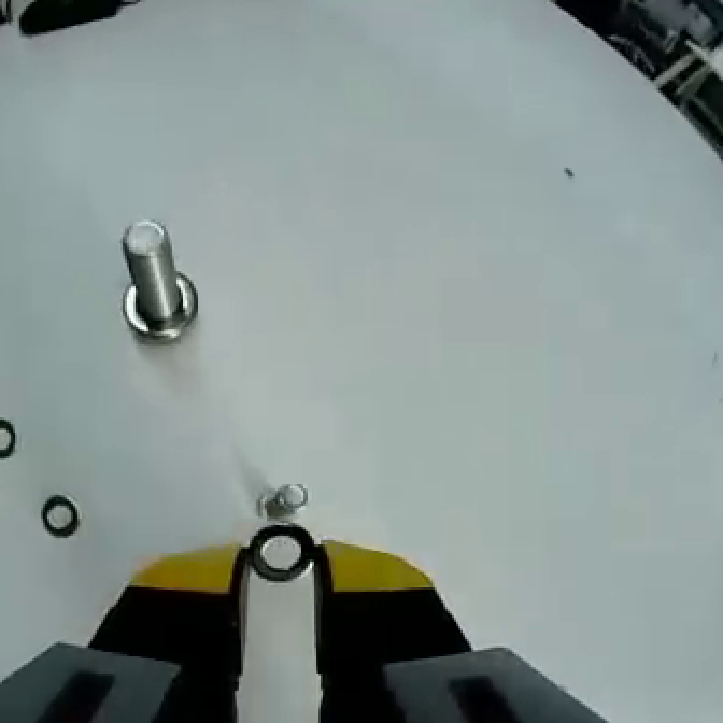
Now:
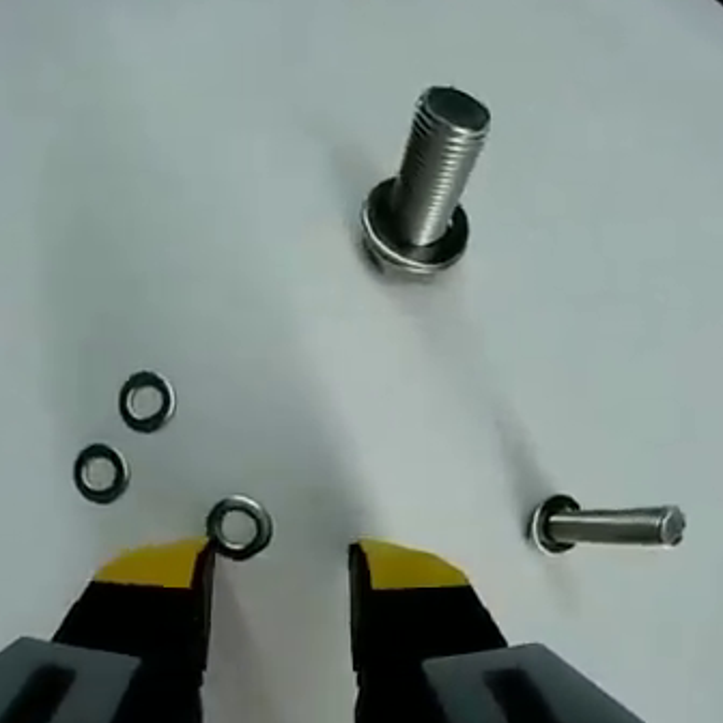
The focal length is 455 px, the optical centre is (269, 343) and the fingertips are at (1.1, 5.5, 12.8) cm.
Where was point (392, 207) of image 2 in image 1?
[138, 297]
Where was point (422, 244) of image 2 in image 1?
[162, 318]
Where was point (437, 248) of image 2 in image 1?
[176, 318]
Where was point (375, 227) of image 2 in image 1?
[134, 309]
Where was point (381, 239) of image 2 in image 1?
[136, 318]
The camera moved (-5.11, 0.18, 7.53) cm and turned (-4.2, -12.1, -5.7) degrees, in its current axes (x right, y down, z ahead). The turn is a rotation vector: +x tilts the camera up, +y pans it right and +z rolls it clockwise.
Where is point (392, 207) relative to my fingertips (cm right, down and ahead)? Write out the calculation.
Match in image 1: (138, 297)
Lens distortion: too large to triangulate
Depth by eye ≈ 13.3 cm
Right of the camera ≈ 3.8 cm
Down from the camera ≈ -4.2 cm
From the fingertips = (right, down, depth) - fingertips = (3.8, -4.2, 13.3) - (1.1, 5.5, 12.8) = (2.7, -9.7, 0.5) cm
If I closed now, would that point be between the fingertips? no
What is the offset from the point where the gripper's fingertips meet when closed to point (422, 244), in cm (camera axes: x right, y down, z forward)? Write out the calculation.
Match in image 1: (162, 318)
Lens distortion: small
Without the rotation = (162, 318) rotated by (4.2, 12.1, 5.7) degrees = (264, 280)
Shift in x = 264 - 422 = -158 px
Pixels from centre = 264 - 269 = -5 px
Depth = (focal length · move right - pixels from centre · move ahead) / shift = (455 · (-5.11) - (-5) · 7.53) / (-158) = (-2325.05 - (-37.65)) / (-158) = -2287.4 / (-158) = 14.5 cm
Right of the camera ≈ 5.2 cm
Down from the camera ≈ -3.3 cm
From the fingertips = (right, down, depth) - fingertips = (5.2, -3.3, 14.5) - (1.1, 5.5, 12.8) = (4.1, -8.8, 1.7) cm
If I closed now, would that point be between the fingertips? no
